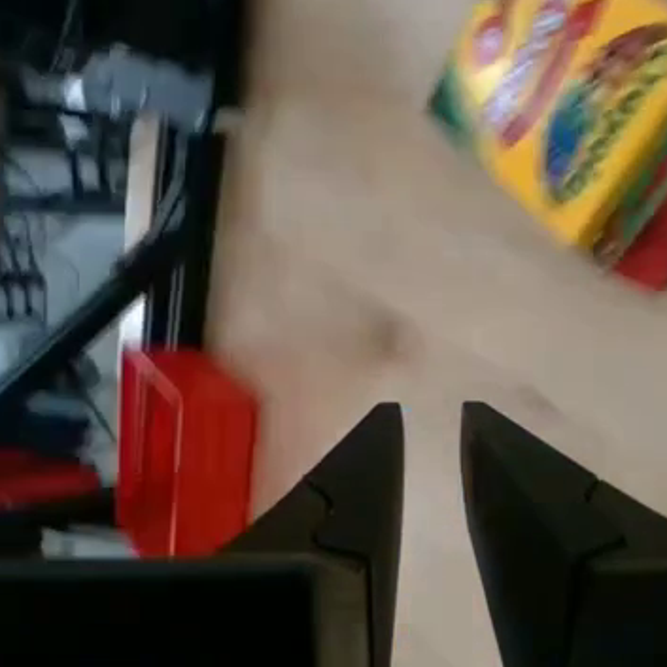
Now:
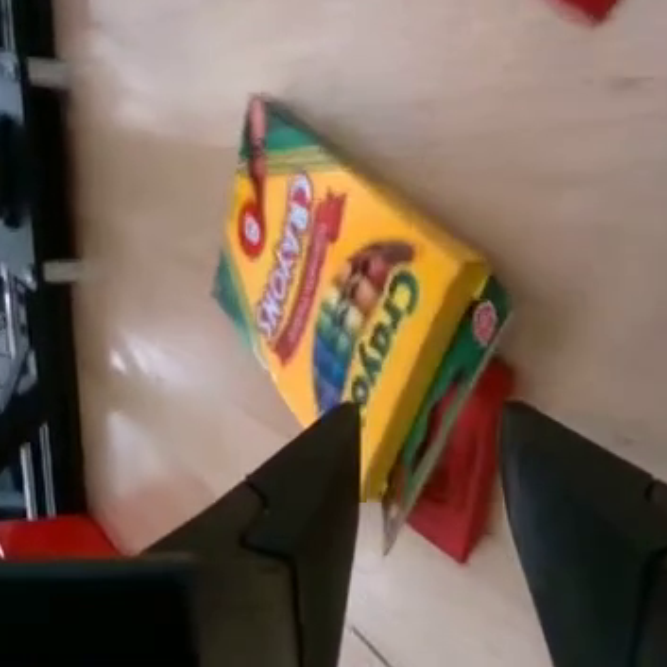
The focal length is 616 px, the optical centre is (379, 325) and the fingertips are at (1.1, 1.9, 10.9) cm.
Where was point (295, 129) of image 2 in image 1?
out of view
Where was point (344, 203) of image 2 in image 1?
[609, 0]
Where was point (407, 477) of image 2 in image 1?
[628, 218]
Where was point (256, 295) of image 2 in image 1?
[486, 95]
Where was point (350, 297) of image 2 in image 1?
[600, 77]
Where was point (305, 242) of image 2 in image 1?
[555, 40]
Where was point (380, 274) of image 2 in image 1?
[638, 52]
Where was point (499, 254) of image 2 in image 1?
out of view
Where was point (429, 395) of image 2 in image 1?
out of view
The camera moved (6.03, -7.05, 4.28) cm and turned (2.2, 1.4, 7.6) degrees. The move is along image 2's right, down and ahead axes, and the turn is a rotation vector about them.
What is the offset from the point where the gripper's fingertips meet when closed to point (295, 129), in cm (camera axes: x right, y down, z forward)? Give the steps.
Match in image 1: out of view, so can't triangulate
Depth by eye: about 16.6 cm
Right of the camera = (x - centre x) * depth / focal length = (295 - 379) * 16.6 / 616 = -2.3 cm
Down from the camera = (y - centre y) * depth / focal length = (129 - 325) * 16.6 / 616 = -5.3 cm
Offset = (right, down, depth) - fingertips = (-2.3, -5.3, 16.6) - (1.1, 1.9, 10.9) = (-3.4, -7.2, 5.7) cm
Would closing now pinch that exact spot? no
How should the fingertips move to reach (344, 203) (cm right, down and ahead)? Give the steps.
Match in image 1: (609, 0)
Lens distortion: small
Without the rotation = (609, 0) rotated by (-2.2, -1.4, -7.6) degrees = (546, 6)
Parallax in x = 546 - 344 = 202 px
Pixels from centre = 546 - 379 = 167 px
Depth = (focal length * move right - pixels from centre * move ahead) / parallax = (616 * 6.03 - 167 * 4.28) / 202 = (3714.48 - 714.76) / 202 = 2999.72 / 202 = 14.9 cm
Right of the camera = (x - centre x) * depth / focal length = (344 - 379) * 14.9 / 616 = -0.8 cm
Down from the camera = (y - centre y) * depth / focal length = (203 - 325) * 14.9 / 616 = -3.0 cm
Offset = (right, down, depth) - fingertips = (-0.8, -3.0, 14.9) - (1.1, 1.9, 10.9) = (-1.9, -4.9, 4.0) cm
Would closing now pinch that exact spot? no
